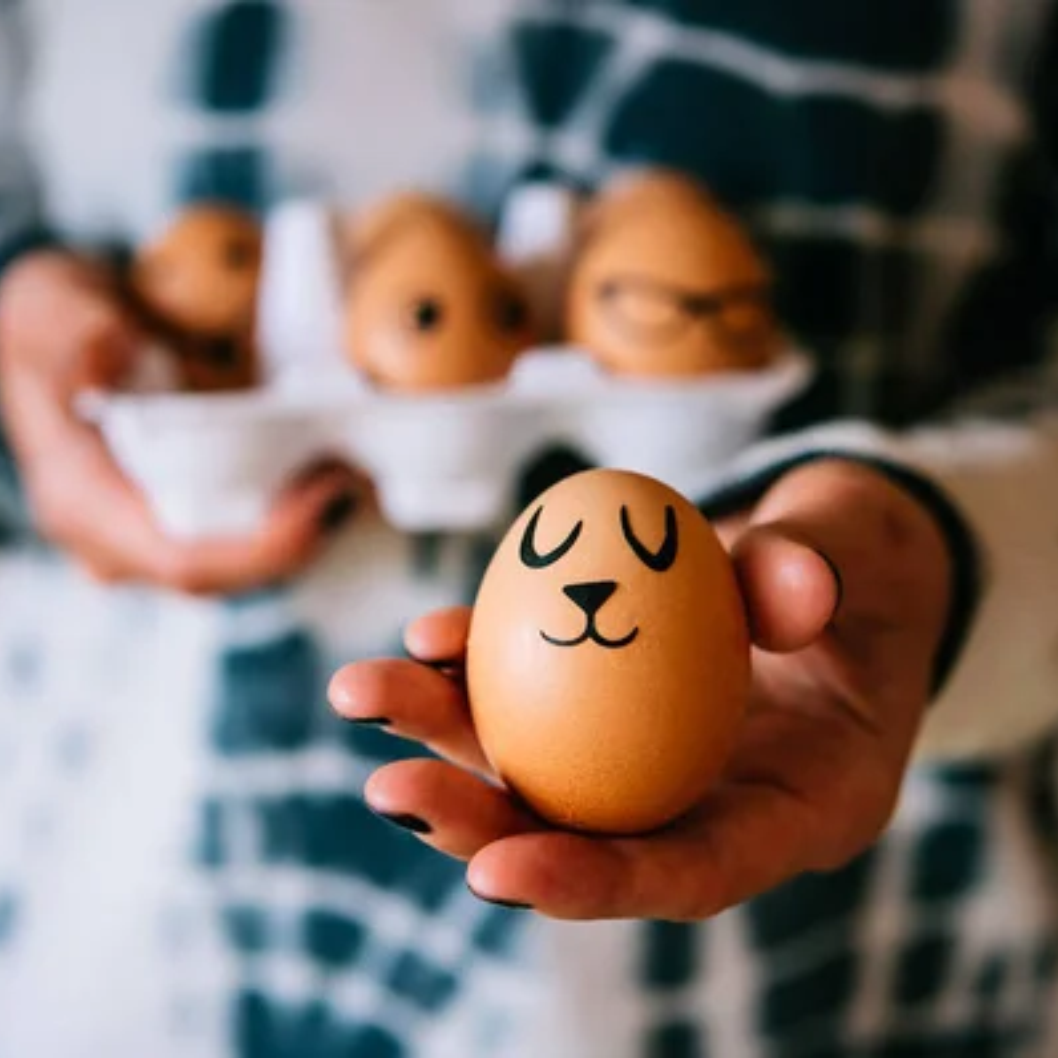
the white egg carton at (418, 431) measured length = 157 mm
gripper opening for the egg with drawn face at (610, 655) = 43 mm
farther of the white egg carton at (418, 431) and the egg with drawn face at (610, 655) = the white egg carton
